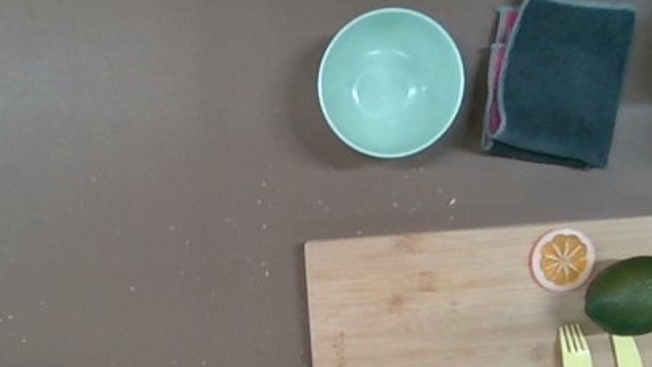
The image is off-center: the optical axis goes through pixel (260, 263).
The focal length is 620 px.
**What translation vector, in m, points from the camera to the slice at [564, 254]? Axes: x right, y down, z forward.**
(0.276, -0.009, 0.559)

